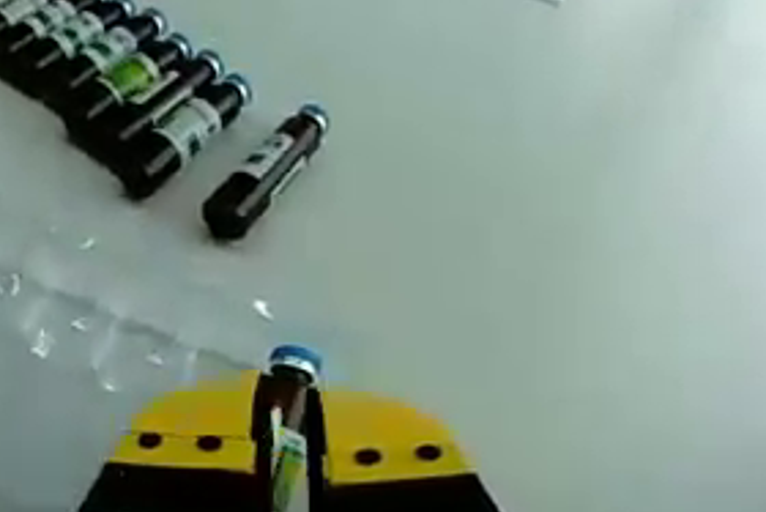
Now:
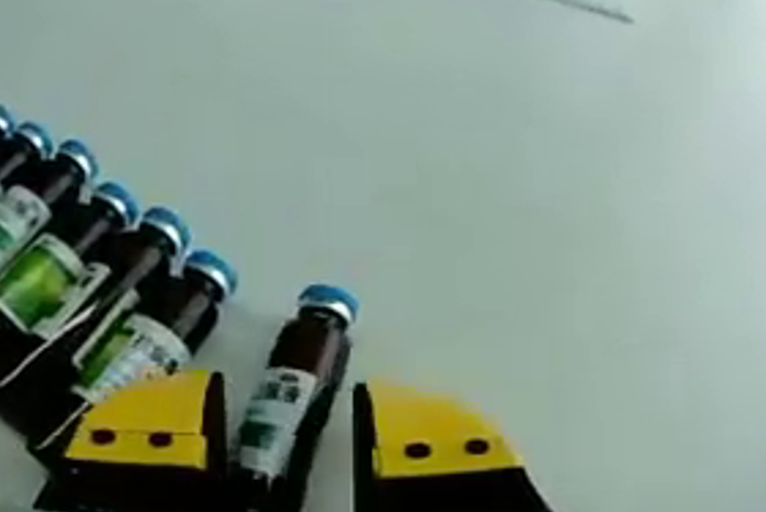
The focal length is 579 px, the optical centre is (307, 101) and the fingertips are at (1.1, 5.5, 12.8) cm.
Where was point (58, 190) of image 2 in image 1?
[143, 33]
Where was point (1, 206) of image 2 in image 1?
[105, 37]
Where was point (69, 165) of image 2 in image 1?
[150, 21]
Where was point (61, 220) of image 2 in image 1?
[145, 47]
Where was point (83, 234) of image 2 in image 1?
[161, 56]
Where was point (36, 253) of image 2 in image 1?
[132, 62]
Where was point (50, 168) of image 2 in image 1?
[137, 21]
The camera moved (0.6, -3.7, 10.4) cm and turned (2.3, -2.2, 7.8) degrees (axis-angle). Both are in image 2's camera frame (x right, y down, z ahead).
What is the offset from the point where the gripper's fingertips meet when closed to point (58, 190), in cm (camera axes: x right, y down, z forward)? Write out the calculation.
Match in image 1: (143, 33)
Lens distortion: too large to triangulate
Estimated depth ≈ 15.8 cm
Right of the camera ≈ -7.3 cm
Down from the camera ≈ 2.6 cm
Offset = (right, down, depth) − fingertips = (-7.3, 2.6, 15.8) − (1.1, 5.5, 12.8) = (-8.4, -2.9, 3.0) cm
Would the fingertips close on that exact spot? no
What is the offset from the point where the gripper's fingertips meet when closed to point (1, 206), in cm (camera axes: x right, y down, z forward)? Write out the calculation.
Match in image 1: (105, 37)
Lens distortion: too large to triangulate
Estimated depth ≈ 14.8 cm
Right of the camera ≈ -8.8 cm
Down from the camera ≈ 3.0 cm
Offset = (right, down, depth) − fingertips = (-8.8, 3.0, 14.8) − (1.1, 5.5, 12.8) = (-9.9, -2.5, 2.0) cm
Would the fingertips close on that exact spot? no
